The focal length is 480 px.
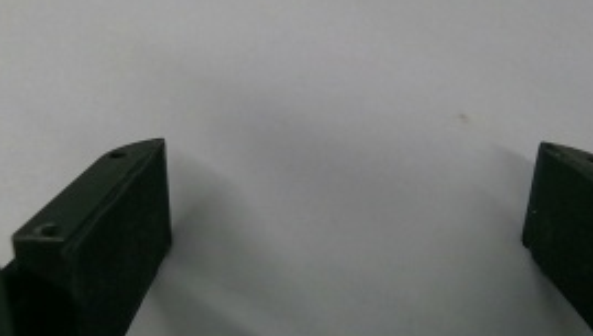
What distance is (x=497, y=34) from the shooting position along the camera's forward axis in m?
0.13

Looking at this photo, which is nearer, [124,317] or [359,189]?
[124,317]

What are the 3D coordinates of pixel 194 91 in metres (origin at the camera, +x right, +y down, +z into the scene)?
(-0.026, -0.020, 0.120)

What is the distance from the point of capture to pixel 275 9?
5.16 inches

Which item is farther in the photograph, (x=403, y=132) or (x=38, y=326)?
(x=403, y=132)

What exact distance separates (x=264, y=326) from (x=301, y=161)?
37 millimetres

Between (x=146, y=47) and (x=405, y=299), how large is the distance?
90 mm

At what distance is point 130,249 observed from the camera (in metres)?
0.07

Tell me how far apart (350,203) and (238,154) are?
28 millimetres

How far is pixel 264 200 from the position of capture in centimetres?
10.8

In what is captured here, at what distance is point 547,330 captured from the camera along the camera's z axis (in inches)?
3.83

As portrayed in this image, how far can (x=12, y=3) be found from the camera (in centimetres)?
13.3

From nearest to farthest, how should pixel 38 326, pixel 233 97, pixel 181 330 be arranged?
pixel 38 326 < pixel 181 330 < pixel 233 97

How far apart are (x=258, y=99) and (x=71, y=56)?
0.05m

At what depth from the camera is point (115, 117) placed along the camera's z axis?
0.12 metres

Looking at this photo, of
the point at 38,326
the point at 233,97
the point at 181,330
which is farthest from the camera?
the point at 233,97

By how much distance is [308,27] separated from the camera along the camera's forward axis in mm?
128

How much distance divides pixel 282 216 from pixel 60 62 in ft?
0.24

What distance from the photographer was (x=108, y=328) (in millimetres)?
69

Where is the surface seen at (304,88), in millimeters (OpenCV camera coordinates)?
(2, -20, 120)

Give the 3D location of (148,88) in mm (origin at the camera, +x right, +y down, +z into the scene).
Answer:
(-38, -20, 120)

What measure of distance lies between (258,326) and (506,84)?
8.4 cm

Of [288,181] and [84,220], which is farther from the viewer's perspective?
[288,181]
